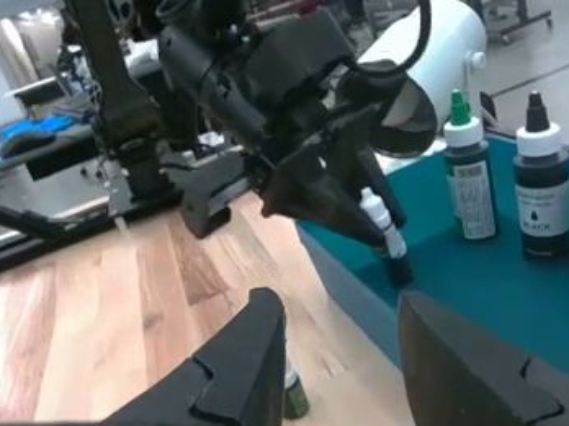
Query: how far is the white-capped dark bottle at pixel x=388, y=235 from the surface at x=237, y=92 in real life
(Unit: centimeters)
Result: 13.5 cm
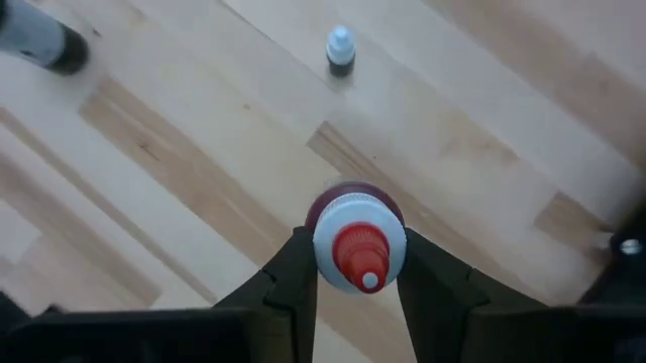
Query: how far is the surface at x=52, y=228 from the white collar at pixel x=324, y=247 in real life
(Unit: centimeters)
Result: 25.7 cm
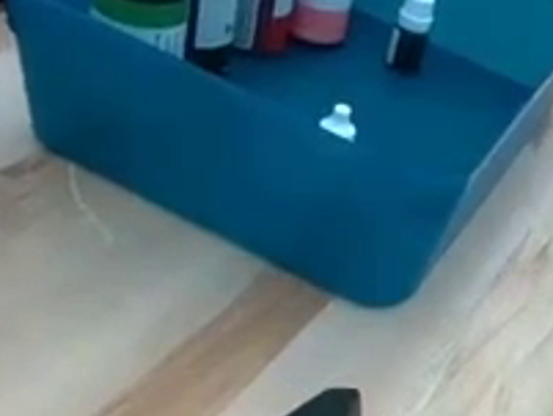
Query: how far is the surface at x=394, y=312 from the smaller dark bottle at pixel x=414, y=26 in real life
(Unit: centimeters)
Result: 19.7 cm
